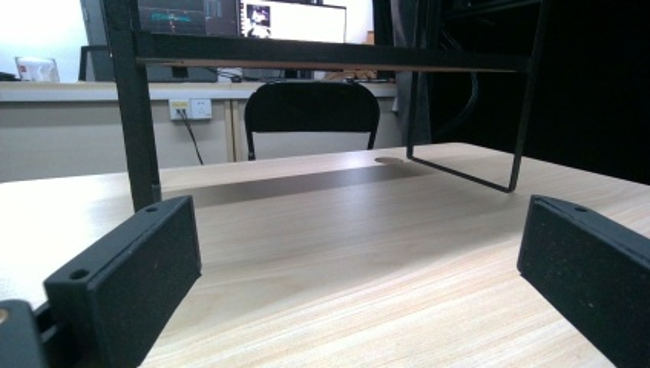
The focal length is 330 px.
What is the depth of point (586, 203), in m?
0.385
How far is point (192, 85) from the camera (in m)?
1.480
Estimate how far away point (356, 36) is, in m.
2.489
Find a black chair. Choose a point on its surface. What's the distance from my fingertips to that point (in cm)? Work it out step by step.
Where the fingertips would meet: at (353, 206), depth ≈ 11.4 cm
Black chair: at (311, 115), depth ≈ 104.1 cm
Forward = object depth − fingertip depth = 104.1 − 11.4 = 92.7 cm
Right of the fingertips ≈ -4.9 cm
Down from the fingertips ≈ -22.2 cm
Straight-line distance = √(forward² + right² + down²) = √(92.7² + (-4.9)² + (-22.2)²) = 95.4 cm
